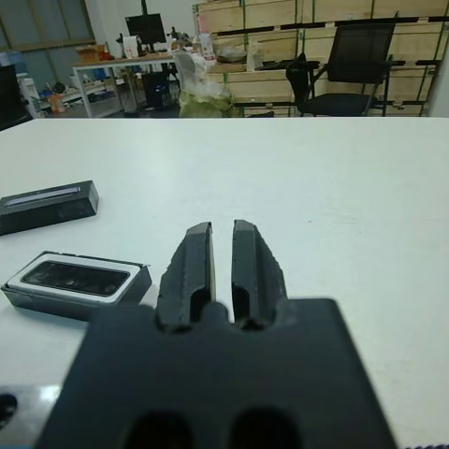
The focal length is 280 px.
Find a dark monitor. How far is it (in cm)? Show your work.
Position in the image: (148, 27)
Opposite edges: (129, 32), (162, 27)
Size in the image = sqrt((162 - 129)^2 + (32 - 27)^2) = 33 px
Actual size: about 40.4 cm
Distance from the camera = focal length * actual size / size in the image = 280 * 40.4 / 33 = 342.8 cm
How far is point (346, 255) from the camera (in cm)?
25.0
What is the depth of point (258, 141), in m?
0.51
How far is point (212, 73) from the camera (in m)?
2.38
